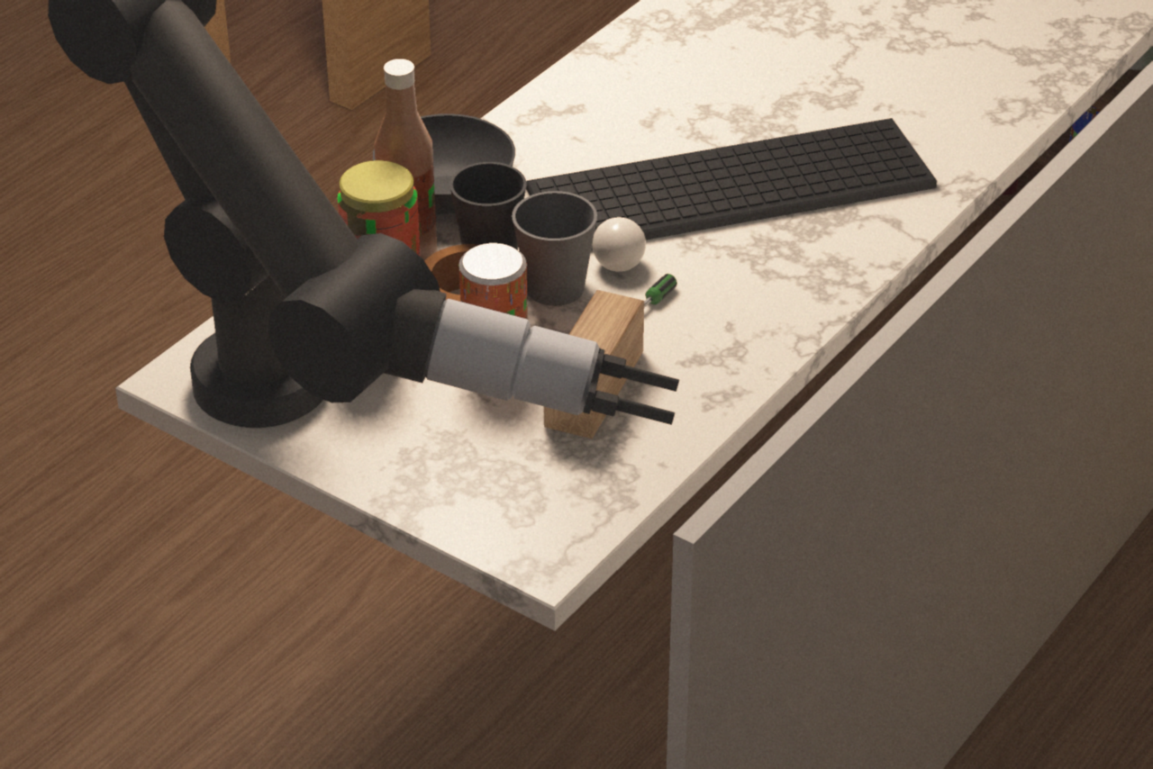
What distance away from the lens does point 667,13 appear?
3.050 meters

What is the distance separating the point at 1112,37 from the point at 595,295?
868 mm

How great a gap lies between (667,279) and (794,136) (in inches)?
12.26

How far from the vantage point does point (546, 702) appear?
9.855 ft

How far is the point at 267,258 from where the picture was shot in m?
2.174

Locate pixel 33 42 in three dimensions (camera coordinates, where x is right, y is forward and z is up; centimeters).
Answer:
(-90.4, 417.0, 57.0)

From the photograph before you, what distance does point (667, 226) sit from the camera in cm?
268.4

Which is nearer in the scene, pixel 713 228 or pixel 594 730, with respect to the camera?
pixel 713 228

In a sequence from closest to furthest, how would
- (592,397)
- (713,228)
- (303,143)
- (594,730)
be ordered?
(592,397) → (713,228) → (594,730) → (303,143)

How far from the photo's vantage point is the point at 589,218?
2.582m

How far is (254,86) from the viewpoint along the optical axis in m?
4.063

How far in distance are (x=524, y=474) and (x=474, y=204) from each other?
0.330m

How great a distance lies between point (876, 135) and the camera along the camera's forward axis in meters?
2.812

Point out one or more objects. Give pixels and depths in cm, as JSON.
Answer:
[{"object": "ball", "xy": [619, 244], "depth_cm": 260.5}]

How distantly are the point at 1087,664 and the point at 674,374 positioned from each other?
0.832m

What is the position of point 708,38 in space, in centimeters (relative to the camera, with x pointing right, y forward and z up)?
(15.8, 300.6, 41.6)

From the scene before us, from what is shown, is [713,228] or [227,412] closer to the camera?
[227,412]

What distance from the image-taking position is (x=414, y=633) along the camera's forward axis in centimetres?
309.5
